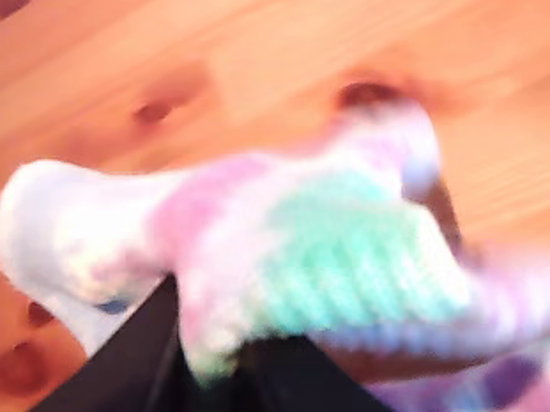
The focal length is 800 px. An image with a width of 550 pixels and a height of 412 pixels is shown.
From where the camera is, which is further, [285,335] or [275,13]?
[275,13]

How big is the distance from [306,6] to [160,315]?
28.9 centimetres

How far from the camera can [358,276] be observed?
103 millimetres

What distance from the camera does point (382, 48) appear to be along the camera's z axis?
0.356 m

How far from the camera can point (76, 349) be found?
36.1cm

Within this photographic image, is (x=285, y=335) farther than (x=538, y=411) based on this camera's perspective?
No

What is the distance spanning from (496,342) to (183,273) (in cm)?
21.0

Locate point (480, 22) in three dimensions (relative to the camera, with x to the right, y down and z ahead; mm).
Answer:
(86, -78, 344)

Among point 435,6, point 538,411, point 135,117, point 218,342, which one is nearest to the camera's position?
point 218,342

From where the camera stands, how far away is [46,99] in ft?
1.371

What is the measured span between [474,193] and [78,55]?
8.67 inches

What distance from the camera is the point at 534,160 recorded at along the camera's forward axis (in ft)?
1.040

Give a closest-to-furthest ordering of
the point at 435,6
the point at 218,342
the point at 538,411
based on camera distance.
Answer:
the point at 218,342 → the point at 538,411 → the point at 435,6

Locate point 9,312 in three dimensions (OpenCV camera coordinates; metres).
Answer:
(-0.126, 0.051, 0.381)

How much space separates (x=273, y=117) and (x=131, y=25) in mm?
105

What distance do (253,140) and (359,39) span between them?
2.59 inches

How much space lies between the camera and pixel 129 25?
1.358 ft

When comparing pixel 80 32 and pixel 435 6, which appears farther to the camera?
pixel 80 32

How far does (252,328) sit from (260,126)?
0.864 ft

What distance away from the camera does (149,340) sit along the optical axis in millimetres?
105

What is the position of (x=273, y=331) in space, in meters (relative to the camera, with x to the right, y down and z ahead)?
(0.000, 0.016, 0.106)

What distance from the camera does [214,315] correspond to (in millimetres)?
103

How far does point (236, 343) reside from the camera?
107mm
